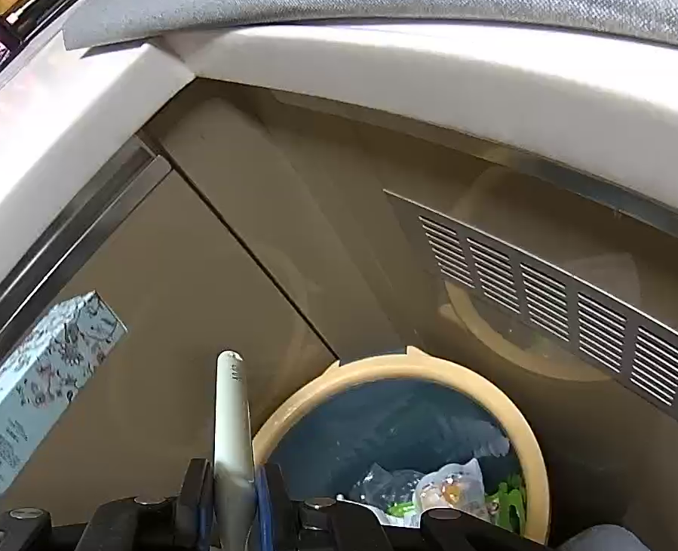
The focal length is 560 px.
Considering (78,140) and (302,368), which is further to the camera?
(302,368)

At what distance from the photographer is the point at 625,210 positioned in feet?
0.674

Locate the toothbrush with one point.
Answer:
(231, 420)

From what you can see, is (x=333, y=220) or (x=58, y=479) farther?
(x=333, y=220)

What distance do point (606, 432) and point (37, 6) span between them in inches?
29.37

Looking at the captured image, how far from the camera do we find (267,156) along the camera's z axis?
41.8cm

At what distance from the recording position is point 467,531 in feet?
0.272

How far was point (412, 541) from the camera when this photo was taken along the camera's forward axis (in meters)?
0.085

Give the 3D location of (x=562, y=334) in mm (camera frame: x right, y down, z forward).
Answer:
(141, 33, 335)

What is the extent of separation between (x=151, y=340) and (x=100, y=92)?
0.187m

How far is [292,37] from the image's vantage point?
24.0 centimetres

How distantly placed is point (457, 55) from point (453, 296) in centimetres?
26.3

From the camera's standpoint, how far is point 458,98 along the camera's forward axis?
202 millimetres

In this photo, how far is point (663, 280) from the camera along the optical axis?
222 mm

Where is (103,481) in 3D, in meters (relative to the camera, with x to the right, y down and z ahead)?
(-0.191, 0.168, 0.414)

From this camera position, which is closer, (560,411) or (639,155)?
(639,155)

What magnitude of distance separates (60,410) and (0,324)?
0.395 ft

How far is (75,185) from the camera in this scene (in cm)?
31.3
